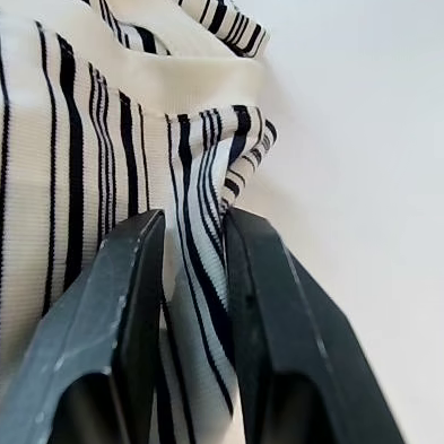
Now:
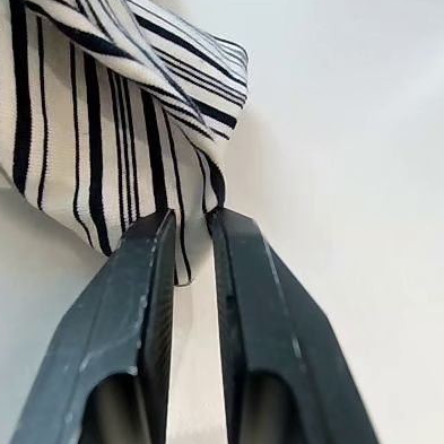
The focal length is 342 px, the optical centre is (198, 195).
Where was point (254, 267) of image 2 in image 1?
on the gripper
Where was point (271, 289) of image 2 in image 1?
on the gripper
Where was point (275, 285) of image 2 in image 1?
on the gripper
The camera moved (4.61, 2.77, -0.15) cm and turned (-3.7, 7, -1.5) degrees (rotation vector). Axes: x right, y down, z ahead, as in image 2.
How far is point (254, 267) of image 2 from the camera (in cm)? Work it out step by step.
Match in image 1: it moves with the camera, so can't triangulate
Estimated depth: about 6.8 cm
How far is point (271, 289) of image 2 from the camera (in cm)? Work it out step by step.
Match in image 1: it moves with the camera, so can't triangulate
Estimated depth: about 6.5 cm
